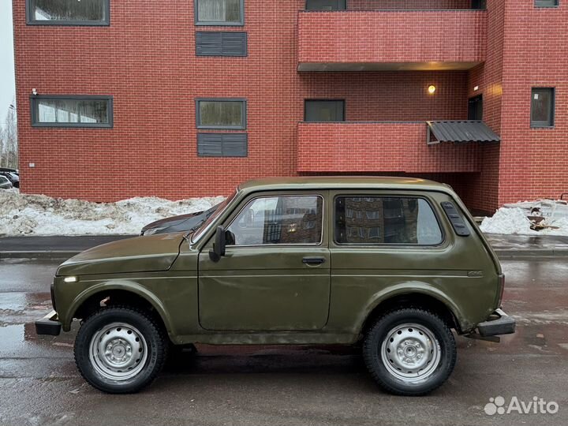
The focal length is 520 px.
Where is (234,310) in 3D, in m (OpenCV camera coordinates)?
(-0.41, 0.80, 4.30)

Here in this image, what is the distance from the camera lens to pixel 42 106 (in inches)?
669

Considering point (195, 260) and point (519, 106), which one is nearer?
point (195, 260)

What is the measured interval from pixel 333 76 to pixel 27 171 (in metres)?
10.5

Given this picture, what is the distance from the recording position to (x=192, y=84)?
16906mm

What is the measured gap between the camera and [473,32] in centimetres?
1562

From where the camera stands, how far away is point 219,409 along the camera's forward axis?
4098 millimetres

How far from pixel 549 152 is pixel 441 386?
41.4 feet

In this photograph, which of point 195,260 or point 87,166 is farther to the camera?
point 87,166

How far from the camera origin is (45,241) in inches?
493

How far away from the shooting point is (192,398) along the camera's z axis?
429 cm

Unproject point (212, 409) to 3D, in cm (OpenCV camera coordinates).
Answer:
(-56, 154, 409)

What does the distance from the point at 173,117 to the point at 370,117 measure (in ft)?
21.2

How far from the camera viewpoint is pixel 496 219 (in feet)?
46.9

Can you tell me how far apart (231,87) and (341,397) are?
1400 centimetres

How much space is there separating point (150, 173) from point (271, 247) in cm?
1364

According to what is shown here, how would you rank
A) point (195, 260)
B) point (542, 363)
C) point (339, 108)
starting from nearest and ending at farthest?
point (195, 260)
point (542, 363)
point (339, 108)

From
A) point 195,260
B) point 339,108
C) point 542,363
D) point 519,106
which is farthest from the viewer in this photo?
point 339,108

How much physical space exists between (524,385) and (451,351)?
875mm

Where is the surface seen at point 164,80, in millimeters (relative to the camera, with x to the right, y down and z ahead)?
(-3858, -4291, 16891)

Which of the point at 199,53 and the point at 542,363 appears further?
the point at 199,53

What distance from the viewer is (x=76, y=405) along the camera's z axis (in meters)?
4.13

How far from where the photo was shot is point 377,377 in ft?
14.1
